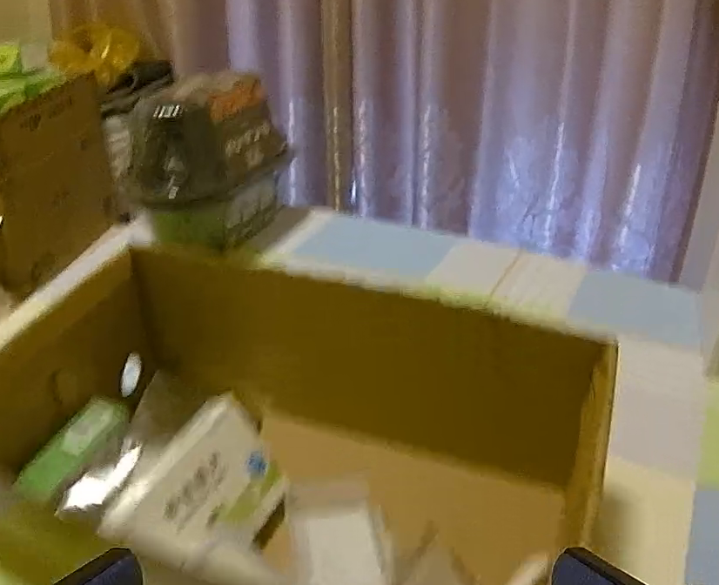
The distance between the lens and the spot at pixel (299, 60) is 1.6 meters.
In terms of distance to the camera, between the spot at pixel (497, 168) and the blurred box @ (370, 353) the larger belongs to the spot at pixel (497, 168).
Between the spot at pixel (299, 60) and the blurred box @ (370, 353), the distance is 1.3 meters.
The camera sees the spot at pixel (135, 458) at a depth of 0.4 meters.
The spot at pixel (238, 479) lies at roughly 0.4 meters from the camera.
